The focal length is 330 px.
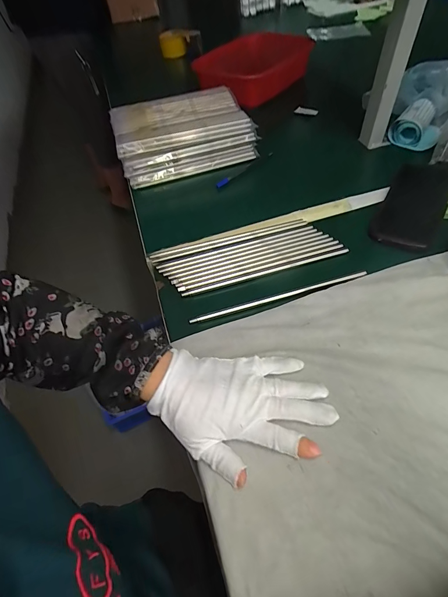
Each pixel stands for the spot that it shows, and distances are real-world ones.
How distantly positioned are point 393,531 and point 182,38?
1386 mm

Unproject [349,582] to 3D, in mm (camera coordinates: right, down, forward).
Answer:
(92, 208, 240)

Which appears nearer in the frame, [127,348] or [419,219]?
[127,348]

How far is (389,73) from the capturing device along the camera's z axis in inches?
20.71

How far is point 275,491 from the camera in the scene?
0.914 ft

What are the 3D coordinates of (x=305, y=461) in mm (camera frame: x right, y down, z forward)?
(73, 145, 291)

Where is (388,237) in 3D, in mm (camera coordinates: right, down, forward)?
(228, -84, 453)

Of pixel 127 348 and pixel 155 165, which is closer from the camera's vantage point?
pixel 127 348

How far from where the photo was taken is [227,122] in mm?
598

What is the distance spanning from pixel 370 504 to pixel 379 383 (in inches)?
4.32

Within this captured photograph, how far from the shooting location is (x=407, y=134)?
1.987 ft

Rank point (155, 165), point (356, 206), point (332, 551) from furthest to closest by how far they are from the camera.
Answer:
point (155, 165) > point (356, 206) > point (332, 551)

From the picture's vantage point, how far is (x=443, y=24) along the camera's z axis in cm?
81.3

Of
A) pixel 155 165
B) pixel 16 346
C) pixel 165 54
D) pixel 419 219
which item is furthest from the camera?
pixel 165 54

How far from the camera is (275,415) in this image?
12.06 inches

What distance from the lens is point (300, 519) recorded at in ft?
0.869

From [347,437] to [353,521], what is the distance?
64 millimetres

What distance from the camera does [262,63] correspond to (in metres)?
0.788

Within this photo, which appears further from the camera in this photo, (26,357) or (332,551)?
(26,357)

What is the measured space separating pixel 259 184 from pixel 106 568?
616 mm

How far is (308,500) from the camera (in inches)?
10.73

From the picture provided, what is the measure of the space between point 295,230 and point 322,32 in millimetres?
1112

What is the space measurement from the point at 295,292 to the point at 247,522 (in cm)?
24.4
